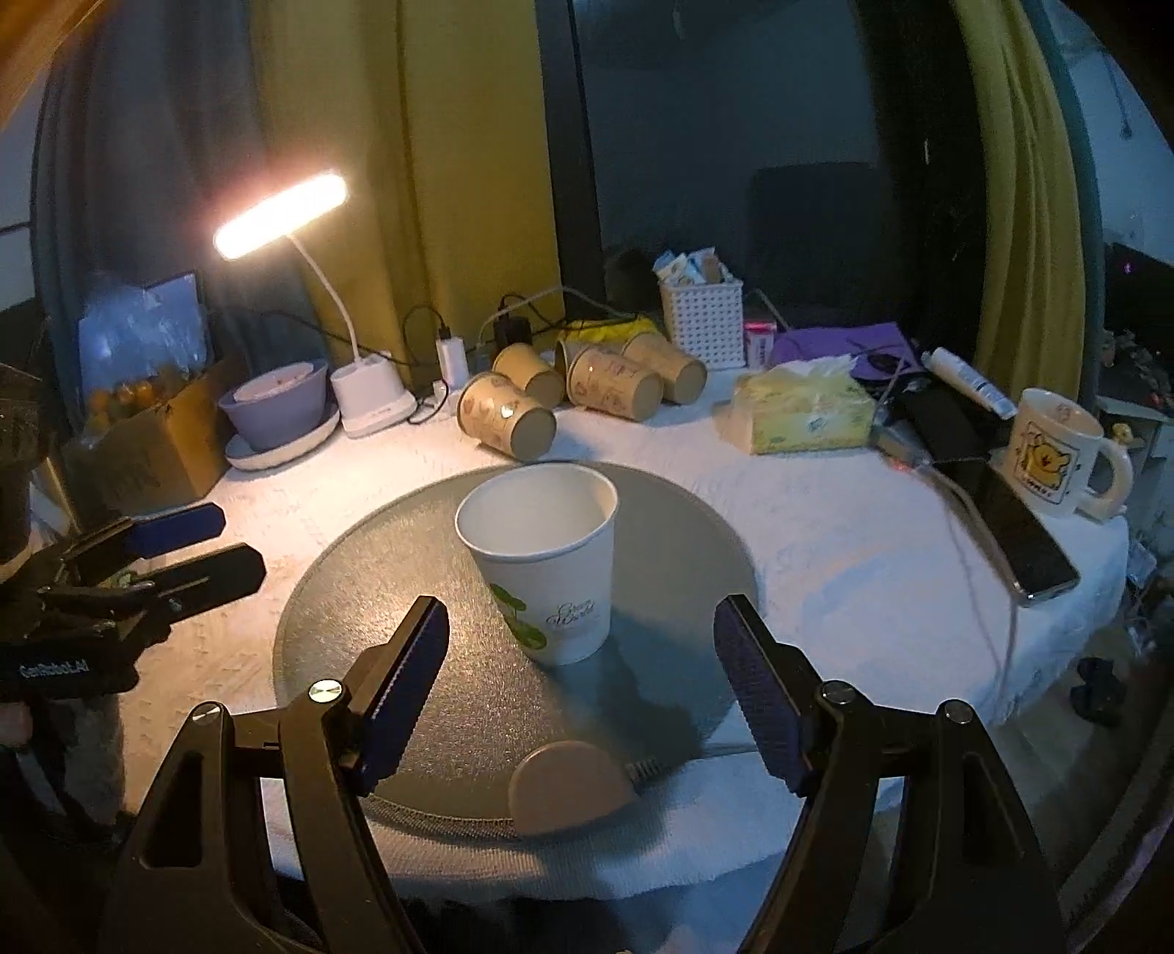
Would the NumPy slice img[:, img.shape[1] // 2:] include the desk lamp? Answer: no
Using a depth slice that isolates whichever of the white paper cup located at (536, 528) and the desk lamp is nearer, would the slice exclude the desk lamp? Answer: yes
